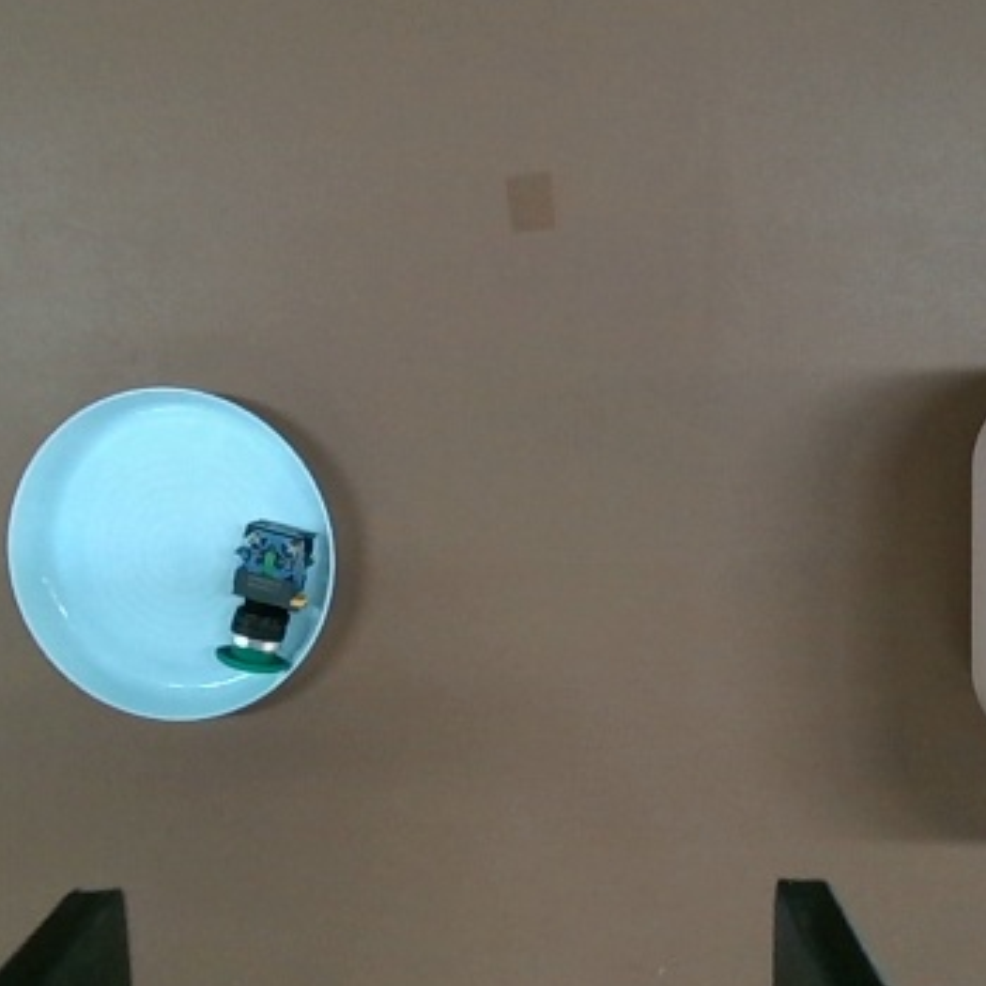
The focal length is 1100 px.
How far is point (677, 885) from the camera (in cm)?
61.1
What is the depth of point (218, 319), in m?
0.602
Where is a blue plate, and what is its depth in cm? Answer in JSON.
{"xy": [133, 505], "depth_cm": 61.5}
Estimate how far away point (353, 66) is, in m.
0.583
